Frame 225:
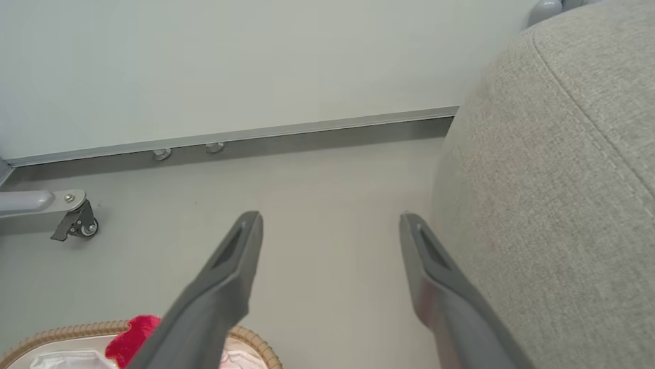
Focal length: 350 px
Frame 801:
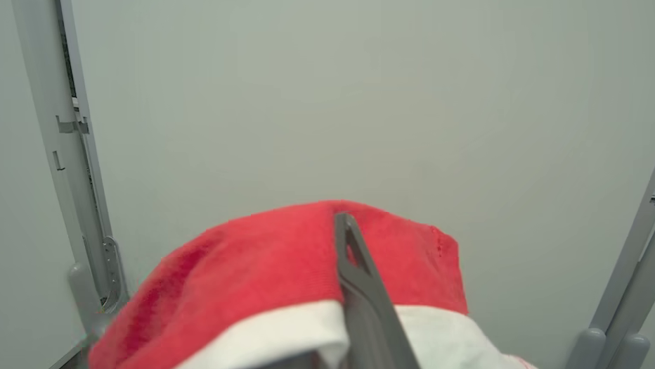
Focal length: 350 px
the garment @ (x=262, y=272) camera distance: 7.9 cm.
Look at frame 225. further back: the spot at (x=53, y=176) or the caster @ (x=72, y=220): The spot at (x=53, y=176).
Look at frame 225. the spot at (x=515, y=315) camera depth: 17.6 cm.
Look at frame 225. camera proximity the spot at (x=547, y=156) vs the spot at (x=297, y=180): The spot at (x=547, y=156).
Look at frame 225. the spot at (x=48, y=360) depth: 31.3 cm.
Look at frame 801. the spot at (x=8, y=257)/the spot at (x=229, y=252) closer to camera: The spot at (x=229, y=252).
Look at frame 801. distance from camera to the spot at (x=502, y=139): 51.6 cm.
